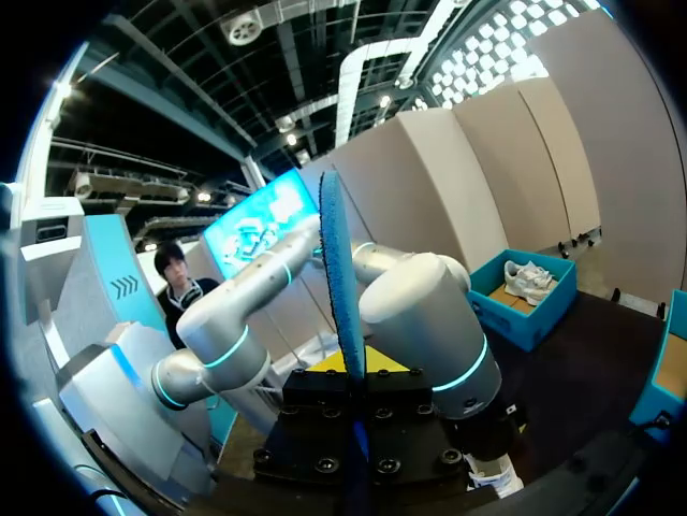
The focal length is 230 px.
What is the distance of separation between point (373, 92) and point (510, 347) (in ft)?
22.181

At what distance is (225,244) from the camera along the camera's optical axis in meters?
1.700

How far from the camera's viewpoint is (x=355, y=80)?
12.751 ft

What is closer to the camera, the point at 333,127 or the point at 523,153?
the point at 523,153

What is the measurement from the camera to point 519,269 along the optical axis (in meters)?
0.705

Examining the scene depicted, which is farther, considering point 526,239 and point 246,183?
point 246,183

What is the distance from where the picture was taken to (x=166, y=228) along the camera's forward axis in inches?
191.30

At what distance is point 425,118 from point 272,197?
145.0 cm

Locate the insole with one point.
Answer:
(345, 269)

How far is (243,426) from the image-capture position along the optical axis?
1760 mm

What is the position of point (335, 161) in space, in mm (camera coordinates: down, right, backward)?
(-898, -202, -1829)

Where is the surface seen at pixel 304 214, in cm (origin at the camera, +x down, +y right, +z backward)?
(-37.8, -41.0, -164.7)

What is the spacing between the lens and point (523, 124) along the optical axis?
1271mm

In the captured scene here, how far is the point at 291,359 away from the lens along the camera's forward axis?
6.845 feet

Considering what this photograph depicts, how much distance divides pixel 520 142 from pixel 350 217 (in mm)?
1746

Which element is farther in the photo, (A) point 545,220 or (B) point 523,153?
(A) point 545,220

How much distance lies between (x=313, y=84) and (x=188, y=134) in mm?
3228

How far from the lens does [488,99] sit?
4.545 feet
